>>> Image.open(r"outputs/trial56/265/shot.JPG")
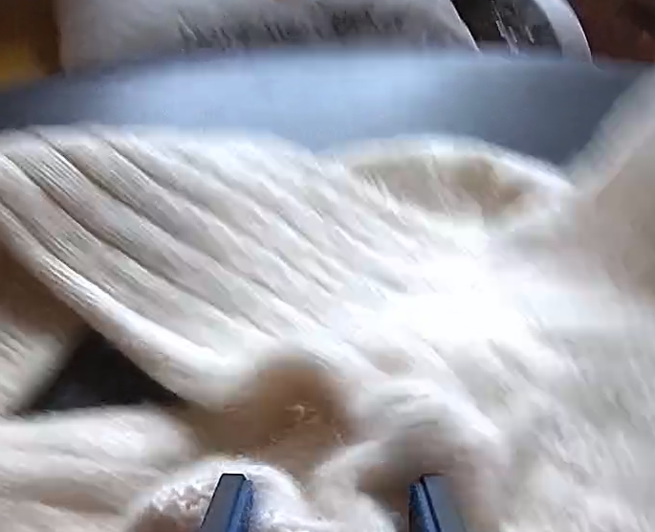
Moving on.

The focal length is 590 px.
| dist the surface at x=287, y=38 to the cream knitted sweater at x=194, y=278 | 510 millimeters |
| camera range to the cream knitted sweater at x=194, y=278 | 218 millimeters |
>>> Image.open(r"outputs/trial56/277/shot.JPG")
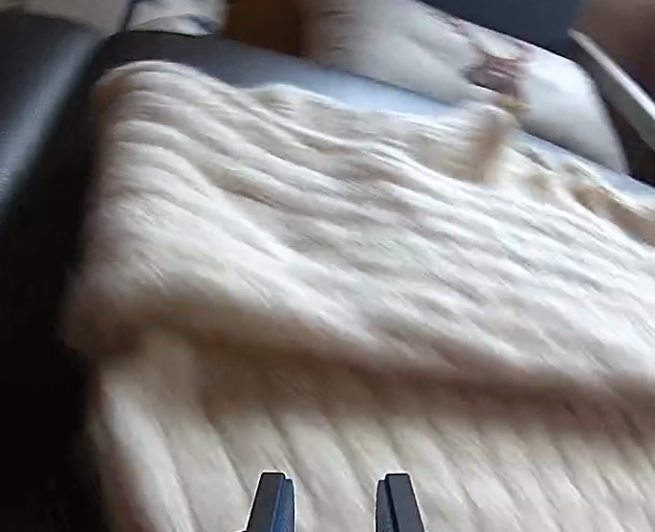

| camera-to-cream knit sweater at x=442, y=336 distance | 196 millimeters |
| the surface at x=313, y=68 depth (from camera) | 409 millimeters |
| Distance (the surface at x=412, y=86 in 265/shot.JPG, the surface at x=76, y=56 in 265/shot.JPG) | 392 millimeters |
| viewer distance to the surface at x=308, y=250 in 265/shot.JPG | 235 millimeters |
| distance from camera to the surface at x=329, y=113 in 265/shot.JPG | 357 millimeters |
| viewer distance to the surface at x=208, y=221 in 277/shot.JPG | 198 millimeters |
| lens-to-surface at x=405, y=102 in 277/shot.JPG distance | 408 millimeters |
